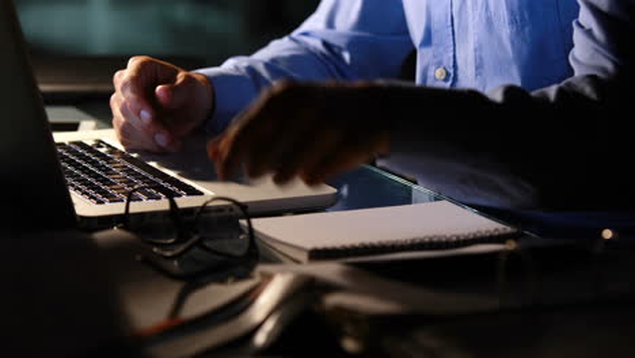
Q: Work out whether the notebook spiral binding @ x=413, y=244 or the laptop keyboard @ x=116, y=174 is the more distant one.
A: The laptop keyboard is the more distant one.
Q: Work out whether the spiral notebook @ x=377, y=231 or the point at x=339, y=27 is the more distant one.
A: The point at x=339, y=27 is the more distant one.
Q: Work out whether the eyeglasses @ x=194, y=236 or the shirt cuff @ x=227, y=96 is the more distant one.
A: The shirt cuff is the more distant one.
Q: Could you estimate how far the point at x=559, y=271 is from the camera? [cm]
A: The camera is 87.9 cm from the point at x=559, y=271.
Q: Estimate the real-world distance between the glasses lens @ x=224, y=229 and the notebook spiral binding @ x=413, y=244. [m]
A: Roughly 0.178 m.
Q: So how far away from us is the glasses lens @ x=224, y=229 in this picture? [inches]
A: I'd estimate 42.7 in.
